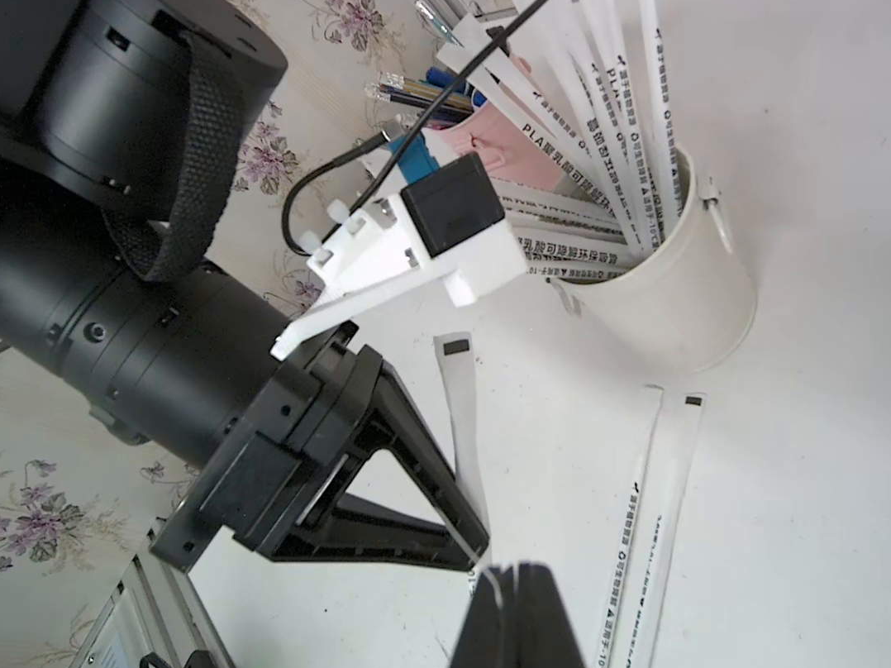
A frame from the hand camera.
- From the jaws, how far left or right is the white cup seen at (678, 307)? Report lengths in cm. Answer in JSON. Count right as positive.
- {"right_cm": 9.1}
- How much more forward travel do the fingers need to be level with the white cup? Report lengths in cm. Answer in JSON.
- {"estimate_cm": 20.0}
